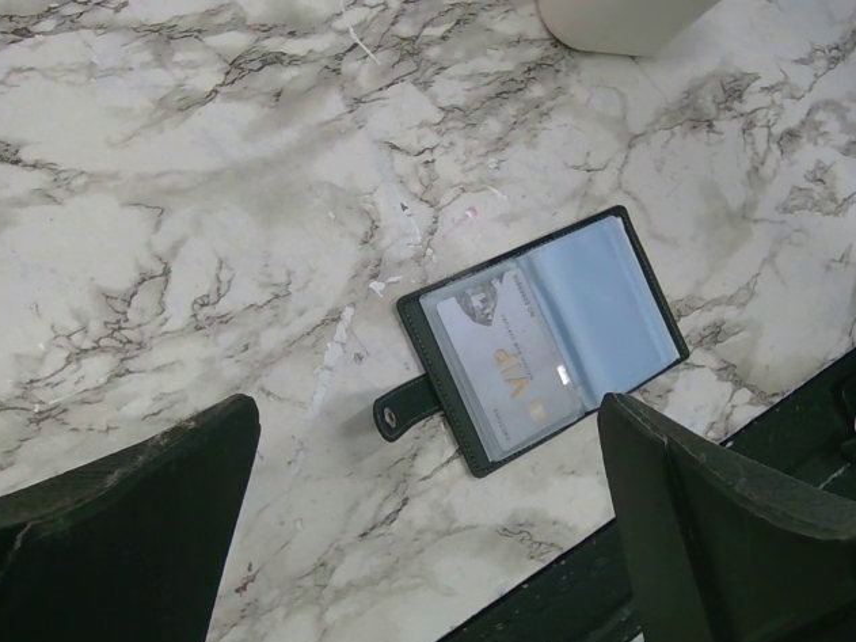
Measured from the camera, the card holder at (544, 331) is 326 millimetres away.
With respect to the fingers, the pale VIP card is located on the right.
The horizontal offset in the image from the tool tip to the card holder is 55 millimetres to the right.
